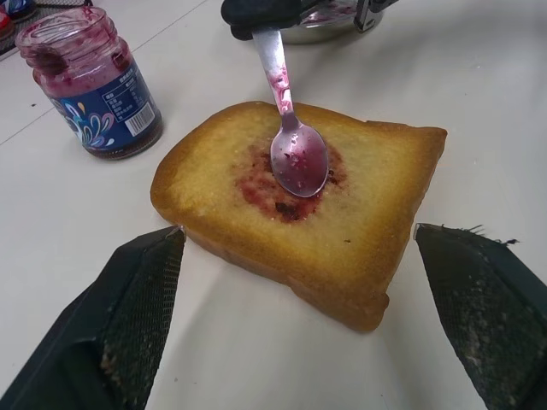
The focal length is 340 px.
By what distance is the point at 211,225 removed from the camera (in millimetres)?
156

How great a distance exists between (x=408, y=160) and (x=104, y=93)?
17.1cm

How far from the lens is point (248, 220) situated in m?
0.15

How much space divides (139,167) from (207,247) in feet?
0.30

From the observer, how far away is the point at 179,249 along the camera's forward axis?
96 mm

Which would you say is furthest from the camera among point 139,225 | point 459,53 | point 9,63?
point 9,63

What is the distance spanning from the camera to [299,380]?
0.12 m

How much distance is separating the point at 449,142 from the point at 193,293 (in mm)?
161

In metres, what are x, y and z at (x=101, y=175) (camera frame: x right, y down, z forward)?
(-0.113, -0.020, 0.220)

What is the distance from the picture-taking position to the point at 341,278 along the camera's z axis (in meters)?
0.13

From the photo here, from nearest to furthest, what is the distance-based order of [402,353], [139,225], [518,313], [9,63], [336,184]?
[518,313]
[402,353]
[336,184]
[139,225]
[9,63]

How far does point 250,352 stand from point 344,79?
0.20 metres

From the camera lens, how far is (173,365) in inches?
5.31

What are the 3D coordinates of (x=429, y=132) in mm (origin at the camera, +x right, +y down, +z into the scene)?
(79, -38, 172)

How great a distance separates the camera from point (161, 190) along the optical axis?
0.18 metres

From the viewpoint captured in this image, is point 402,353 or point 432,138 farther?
point 432,138

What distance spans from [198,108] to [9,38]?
345mm

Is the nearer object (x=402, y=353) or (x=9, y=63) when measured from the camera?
(x=402, y=353)

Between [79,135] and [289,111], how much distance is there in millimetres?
138

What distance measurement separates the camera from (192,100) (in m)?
0.26

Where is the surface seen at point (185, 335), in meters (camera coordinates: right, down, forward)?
(-0.038, 0.055, 0.142)

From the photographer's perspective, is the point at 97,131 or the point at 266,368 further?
the point at 97,131

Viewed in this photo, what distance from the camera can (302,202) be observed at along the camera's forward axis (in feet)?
0.51
